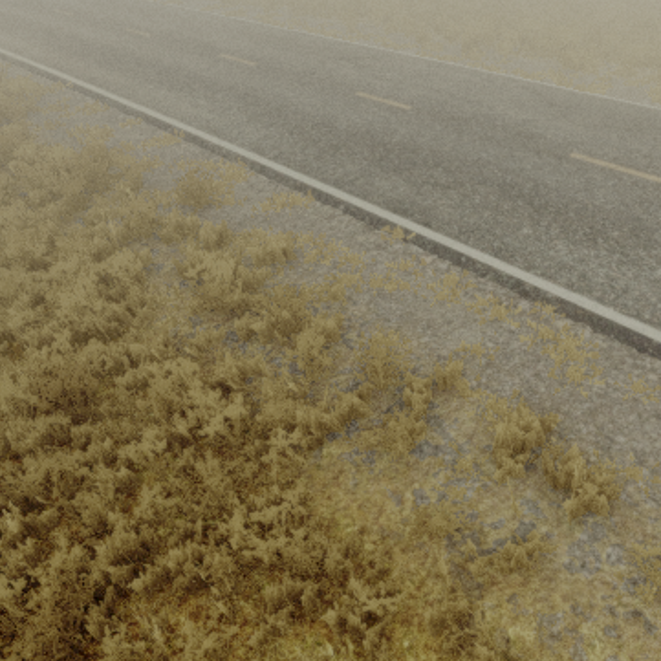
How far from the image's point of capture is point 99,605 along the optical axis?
5.23 meters

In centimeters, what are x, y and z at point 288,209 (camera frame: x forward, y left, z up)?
(1031, 63, 205)

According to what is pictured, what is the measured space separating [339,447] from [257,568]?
1522 mm

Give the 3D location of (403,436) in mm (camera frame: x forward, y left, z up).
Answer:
(5529, -731, -1023)

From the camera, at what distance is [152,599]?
204 inches

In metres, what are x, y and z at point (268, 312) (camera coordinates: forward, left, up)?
(7.46, 0.71, 0.21)

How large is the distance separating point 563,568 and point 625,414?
198 centimetres

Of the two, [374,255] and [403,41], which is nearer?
[374,255]

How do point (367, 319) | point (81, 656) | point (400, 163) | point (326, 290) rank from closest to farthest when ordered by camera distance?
point (81, 656) < point (367, 319) < point (326, 290) < point (400, 163)

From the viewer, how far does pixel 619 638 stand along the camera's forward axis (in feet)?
13.4

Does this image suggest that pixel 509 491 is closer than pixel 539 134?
Yes

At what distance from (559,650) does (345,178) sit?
8385 mm

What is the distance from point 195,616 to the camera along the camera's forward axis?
501cm

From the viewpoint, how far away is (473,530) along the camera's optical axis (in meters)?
5.02

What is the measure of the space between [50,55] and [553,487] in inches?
805

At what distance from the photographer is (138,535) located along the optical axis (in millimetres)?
5544

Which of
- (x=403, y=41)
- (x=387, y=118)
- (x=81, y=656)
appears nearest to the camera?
(x=81, y=656)

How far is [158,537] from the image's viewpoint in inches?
224

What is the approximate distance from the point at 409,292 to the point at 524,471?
3360mm

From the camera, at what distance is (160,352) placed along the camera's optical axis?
7.47 metres

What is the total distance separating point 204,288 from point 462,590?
4.85m

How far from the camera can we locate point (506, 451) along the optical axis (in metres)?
5.30

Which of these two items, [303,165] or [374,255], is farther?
[303,165]
